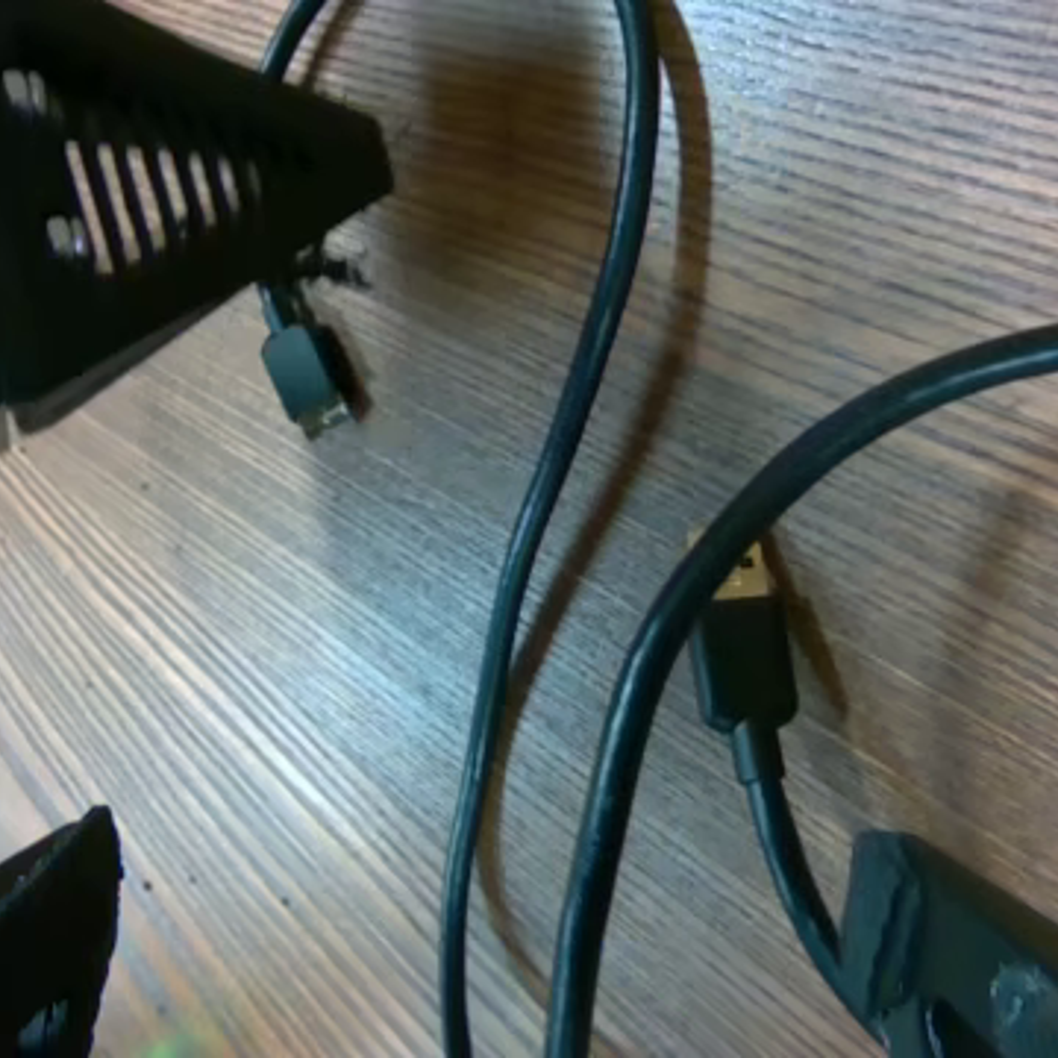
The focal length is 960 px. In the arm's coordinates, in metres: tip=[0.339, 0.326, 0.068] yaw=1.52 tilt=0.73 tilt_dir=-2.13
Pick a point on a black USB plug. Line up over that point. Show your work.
Black USB plug: pixel (736, 645)
Going straight down, the gripper lands at: (761, 721)
Error right in the picture ~ -0.005 m
Error up in the picture ~ 0.012 m
Picture right, in the arm's axes = (cos(yaw), sin(yaw)) = (cos(1.52), sin(1.52)) = (0.051, 0.999)
Picture up, in the arm's axes = (-sin(yaw), cos(yaw)) = (-0.999, 0.051)
Move = error right * picture right + error up * picture up = -0.005 * (0.051, 0.999) + 0.012 * (-0.999, 0.051) = (-0.012, -0.004) m
Target = tip + move = (0.339, 0.326) + (-0.012, -0.004) = (0.327, 0.322) m
Distance to move = sqrt((-0.012)**2 + (-0.004)**2) = 0.013 m
Lined up to begin with (within 0.02 m)? 0.013 < 0.02, so yes
